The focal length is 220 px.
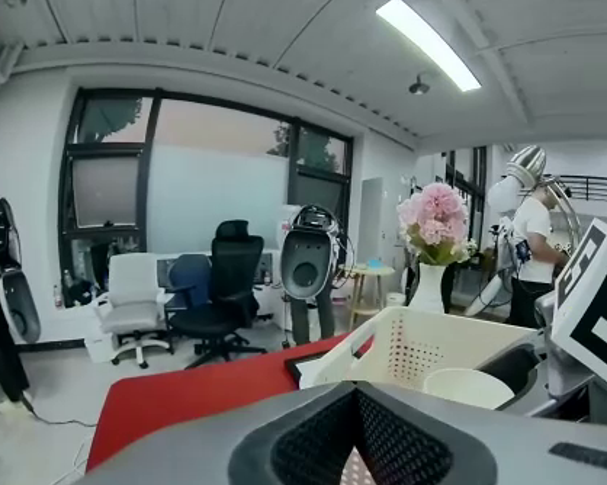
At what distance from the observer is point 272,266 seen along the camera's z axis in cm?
268.6

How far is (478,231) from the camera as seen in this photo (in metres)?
5.535

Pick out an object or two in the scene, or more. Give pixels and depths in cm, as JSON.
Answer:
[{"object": "basket", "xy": [410, 343], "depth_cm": 29.8}]

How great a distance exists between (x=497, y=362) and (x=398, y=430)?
17.0 cm

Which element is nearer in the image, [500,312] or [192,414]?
[192,414]

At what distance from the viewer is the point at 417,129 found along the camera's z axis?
316.6cm

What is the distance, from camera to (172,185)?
7.590 feet

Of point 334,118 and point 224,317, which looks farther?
point 334,118

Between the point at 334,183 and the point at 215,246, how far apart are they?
2.000 m

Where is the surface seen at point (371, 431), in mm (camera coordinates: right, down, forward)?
(27, 86, 75)

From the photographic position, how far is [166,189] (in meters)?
2.284

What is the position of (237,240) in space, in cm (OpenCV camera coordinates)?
(-53.5, -2.3, 180.9)

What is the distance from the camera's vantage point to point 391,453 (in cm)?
6.1

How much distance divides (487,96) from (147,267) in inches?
158.96

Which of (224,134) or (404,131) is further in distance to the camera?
(404,131)

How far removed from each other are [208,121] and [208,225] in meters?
1.214

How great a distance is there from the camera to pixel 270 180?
2.816 metres

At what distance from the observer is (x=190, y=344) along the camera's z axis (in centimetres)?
187.5
